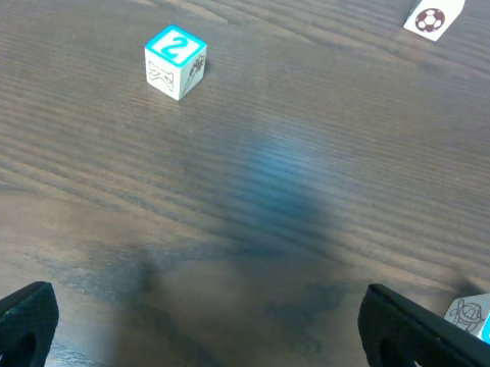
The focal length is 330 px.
jaw tips to the white cube at (175, 51) forward along the gripper's pointing direction: 151 millimeters
the white cube at (175, 51) L/R of the jaws: left
